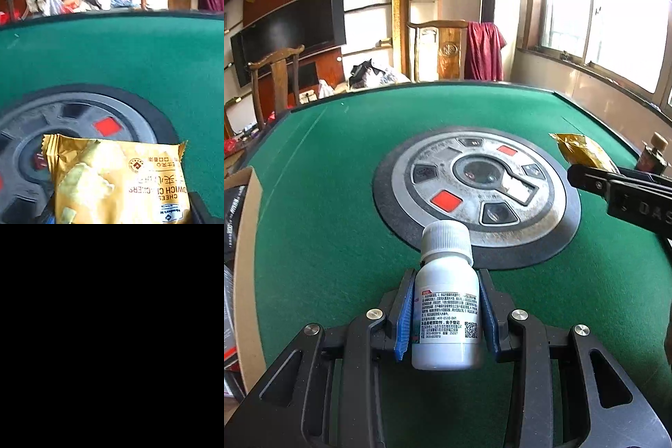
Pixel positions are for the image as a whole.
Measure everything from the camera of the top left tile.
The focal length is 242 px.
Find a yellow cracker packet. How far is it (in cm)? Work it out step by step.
Pixel: (125, 192)
Endpoints: (52, 198), (187, 190)
Span in pixels = sqrt((187 - 52)^2 + (198 - 190)^2) = 135 px
True span: about 6.1 cm
Distance from the camera = focal length * true span / span in pixels = 242 * 6.1 / 135 = 10.9 cm
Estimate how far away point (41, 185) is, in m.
0.19
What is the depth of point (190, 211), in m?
0.10
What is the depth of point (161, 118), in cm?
23.8
